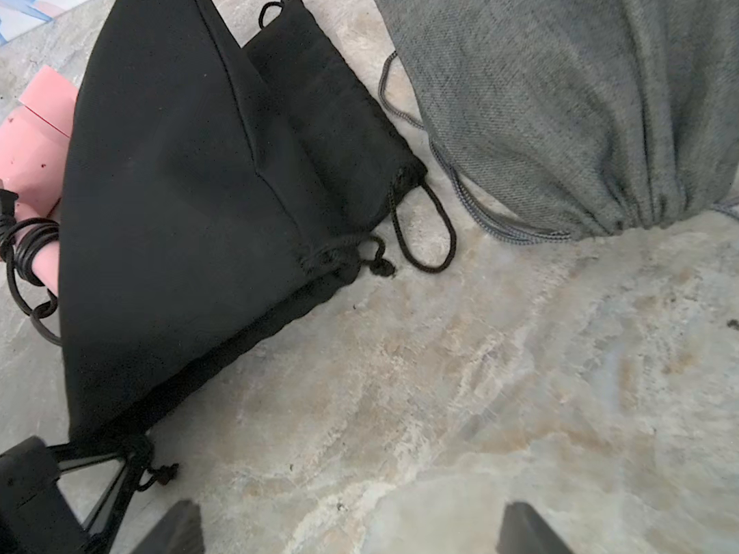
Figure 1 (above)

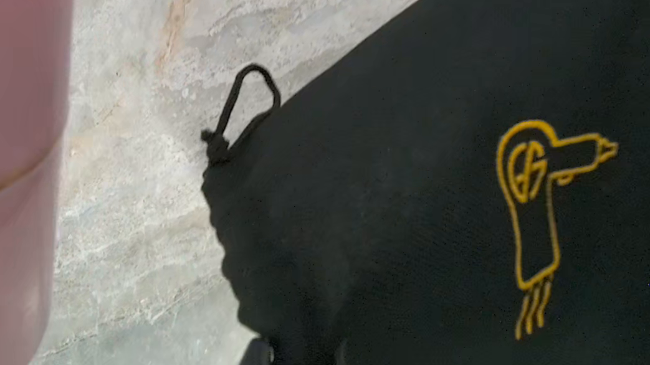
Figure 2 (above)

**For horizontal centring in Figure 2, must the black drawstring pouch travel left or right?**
left

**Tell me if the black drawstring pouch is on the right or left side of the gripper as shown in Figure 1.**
left

